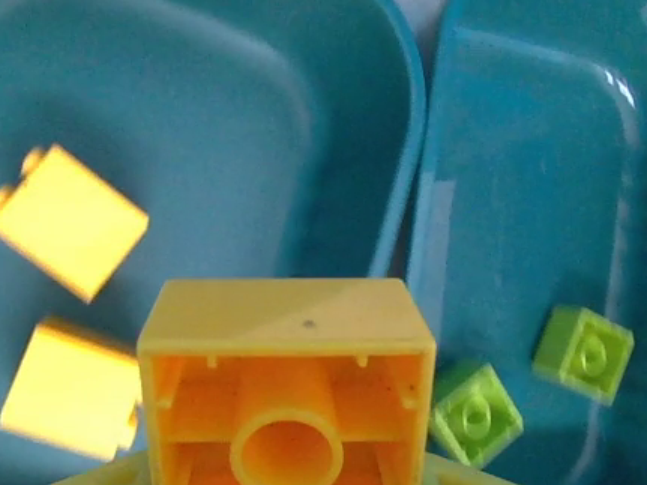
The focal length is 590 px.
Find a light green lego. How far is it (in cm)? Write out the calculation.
Pixel: (584, 352)
Edge pixels: (544, 333), (623, 369)
Apparent size = √((623 - 544)² + (369 - 333)²) = 87 px
Actual size ≈ 3.8 cm
Distance from the camera = focal length · actual size / apparent size = 590 · 3.8 / 87 = 25.8 cm
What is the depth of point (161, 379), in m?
0.065
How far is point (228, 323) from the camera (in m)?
0.065
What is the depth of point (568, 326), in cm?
26.4
